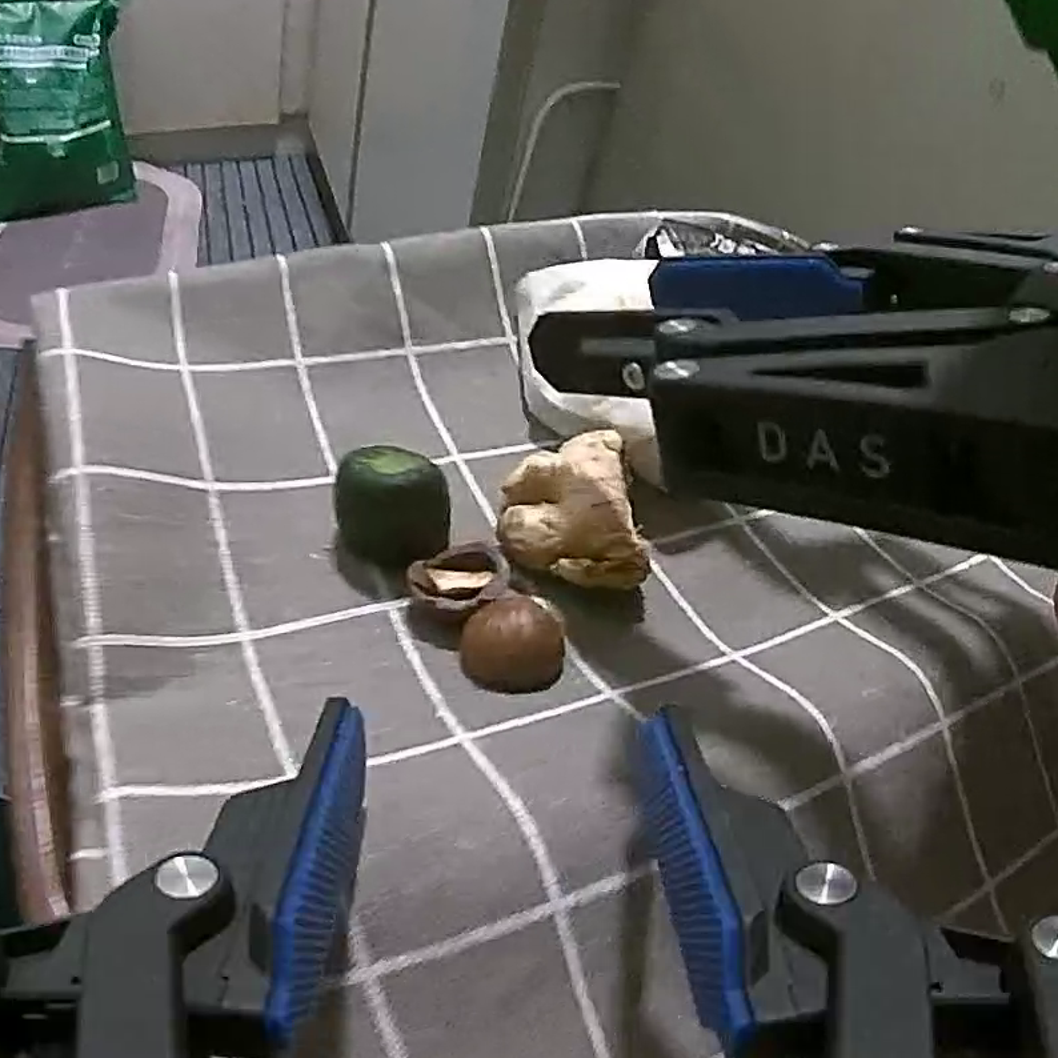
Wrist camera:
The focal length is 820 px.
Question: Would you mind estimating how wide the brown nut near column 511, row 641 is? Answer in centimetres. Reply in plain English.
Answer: Measured across, the brown nut near column 511, row 641 comes to 2.1 centimetres.

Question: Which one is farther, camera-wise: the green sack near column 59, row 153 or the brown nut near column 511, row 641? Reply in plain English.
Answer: Comparing how far the green sack near column 59, row 153 and the brown nut near column 511, row 641 are from the camera, the farther is the green sack.

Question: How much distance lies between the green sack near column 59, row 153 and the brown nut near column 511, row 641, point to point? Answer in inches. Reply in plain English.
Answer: Taking depth into account, the green sack near column 59, row 153 and the brown nut near column 511, row 641 are 49.7 inches apart.

